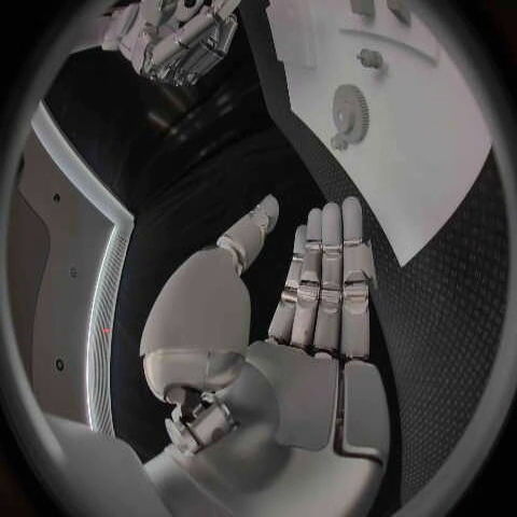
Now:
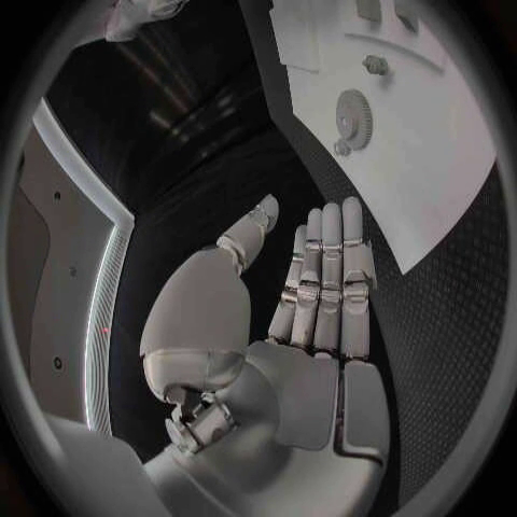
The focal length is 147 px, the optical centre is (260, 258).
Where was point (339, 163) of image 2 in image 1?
[337, 158]
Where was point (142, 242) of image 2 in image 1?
[142, 243]
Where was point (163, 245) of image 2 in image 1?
[162, 244]
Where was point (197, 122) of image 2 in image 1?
[196, 121]
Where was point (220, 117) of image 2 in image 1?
[218, 116]
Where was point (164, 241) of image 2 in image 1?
[164, 241]
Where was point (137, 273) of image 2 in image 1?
[137, 273]
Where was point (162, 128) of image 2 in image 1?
[160, 128]
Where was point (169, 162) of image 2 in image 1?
[168, 161]
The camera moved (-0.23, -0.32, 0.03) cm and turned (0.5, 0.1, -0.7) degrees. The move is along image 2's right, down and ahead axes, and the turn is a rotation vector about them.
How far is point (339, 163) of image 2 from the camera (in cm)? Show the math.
Match in image 1: (337, 158)
Lens distortion: too large to triangulate
Depth by eye ~ 20.3 cm
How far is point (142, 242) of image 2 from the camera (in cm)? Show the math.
Match in image 1: (142, 243)
Lens distortion: too large to triangulate
Depth by eye ~ 117.8 cm
